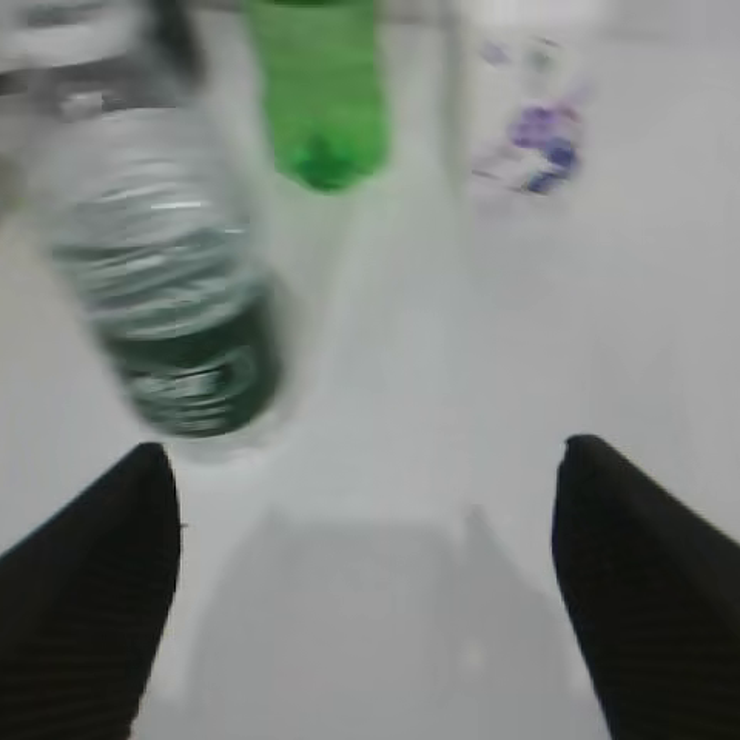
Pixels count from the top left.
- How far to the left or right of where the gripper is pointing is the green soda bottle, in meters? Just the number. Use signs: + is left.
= 0.016
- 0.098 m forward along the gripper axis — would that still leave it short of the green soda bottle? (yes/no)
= yes
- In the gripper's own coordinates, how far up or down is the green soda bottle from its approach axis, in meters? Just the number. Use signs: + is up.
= 0.056
